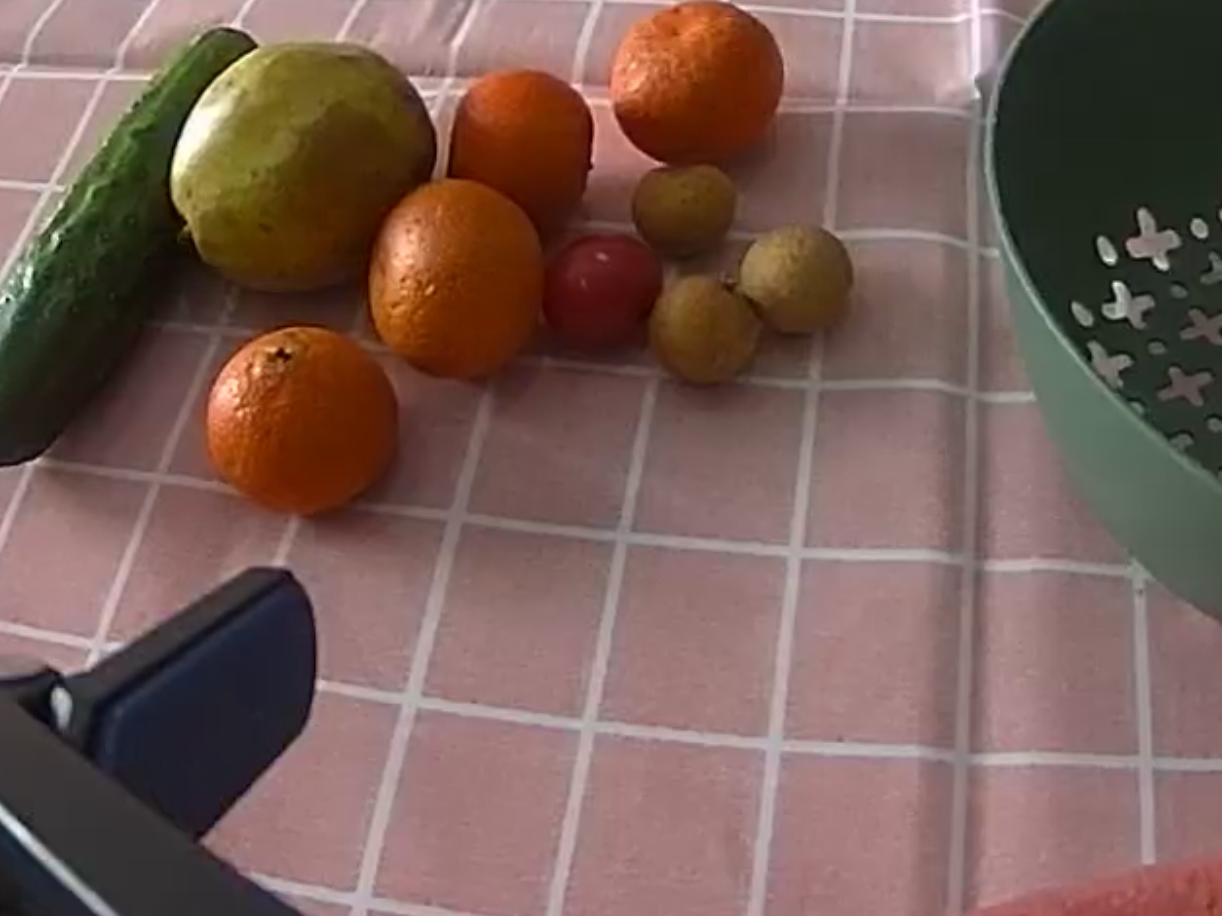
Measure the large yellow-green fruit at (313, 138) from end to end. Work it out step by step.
Physical size: about 6.5 cm
Edges: (219, 271), (374, 53)
Size in the image = sqrt((374 - 219)^2 + (271 - 53)^2) = 267 px
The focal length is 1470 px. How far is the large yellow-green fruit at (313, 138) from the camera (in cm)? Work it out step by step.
Distance from the camera = focal length * physical size / size in the image = 1470 * 6.5 / 267 = 35.8 cm
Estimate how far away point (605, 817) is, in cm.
27.2
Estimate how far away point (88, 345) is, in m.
0.33
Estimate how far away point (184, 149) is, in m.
0.34
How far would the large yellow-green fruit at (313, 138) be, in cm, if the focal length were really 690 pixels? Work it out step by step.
Distance from the camera = focal length * physical size / size in the image = 690 * 6.5 / 267 = 16.8 cm
